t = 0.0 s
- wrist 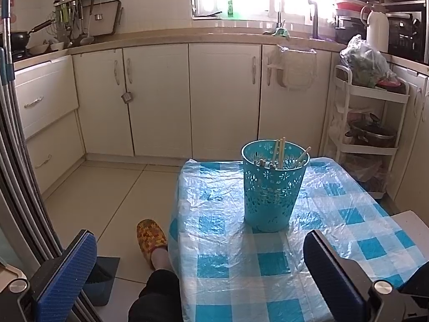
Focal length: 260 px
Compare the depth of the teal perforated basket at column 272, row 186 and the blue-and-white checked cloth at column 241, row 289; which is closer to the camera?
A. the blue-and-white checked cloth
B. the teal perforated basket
A
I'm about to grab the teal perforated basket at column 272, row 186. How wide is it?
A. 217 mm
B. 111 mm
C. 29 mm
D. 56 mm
B
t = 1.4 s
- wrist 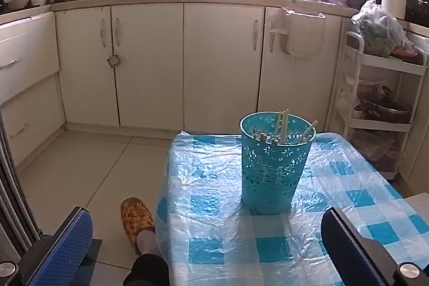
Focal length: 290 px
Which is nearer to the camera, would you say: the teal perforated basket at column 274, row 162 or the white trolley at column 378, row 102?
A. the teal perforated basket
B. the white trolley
A
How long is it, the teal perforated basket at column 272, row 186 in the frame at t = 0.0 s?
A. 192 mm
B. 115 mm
A
